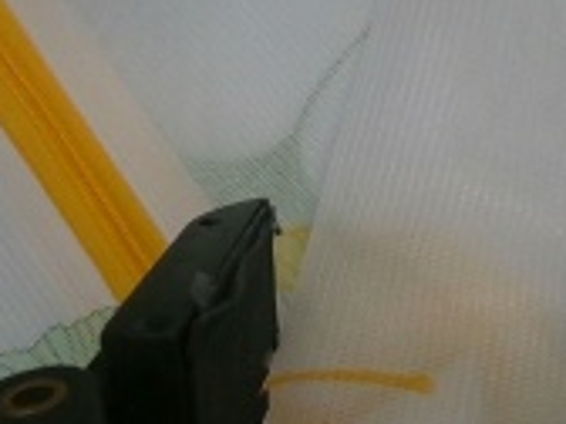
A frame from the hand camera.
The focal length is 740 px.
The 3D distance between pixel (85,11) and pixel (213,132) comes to 4cm.
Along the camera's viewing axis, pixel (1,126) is 14cm out.
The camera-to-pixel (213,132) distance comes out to 13cm.
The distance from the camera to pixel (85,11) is 14cm.
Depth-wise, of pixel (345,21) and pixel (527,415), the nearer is pixel (527,415).
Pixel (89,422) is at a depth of 7cm.
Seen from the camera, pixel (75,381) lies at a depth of 7cm.
